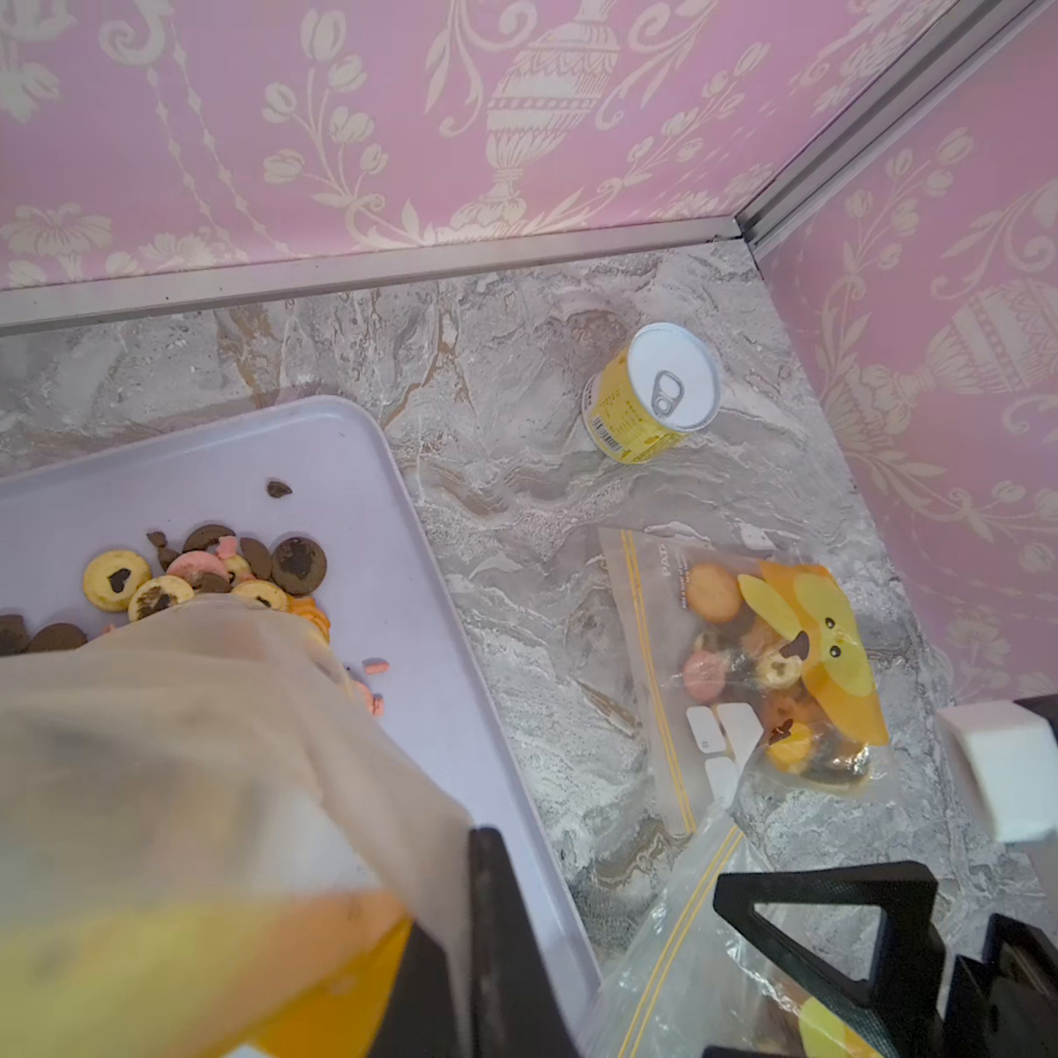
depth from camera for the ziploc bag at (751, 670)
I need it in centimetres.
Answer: 40.2
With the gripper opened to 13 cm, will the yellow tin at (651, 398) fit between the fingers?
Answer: yes
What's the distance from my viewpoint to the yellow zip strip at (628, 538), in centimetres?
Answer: 41.8
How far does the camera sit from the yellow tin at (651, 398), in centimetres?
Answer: 39.0
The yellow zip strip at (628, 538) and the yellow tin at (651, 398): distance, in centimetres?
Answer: 9.1
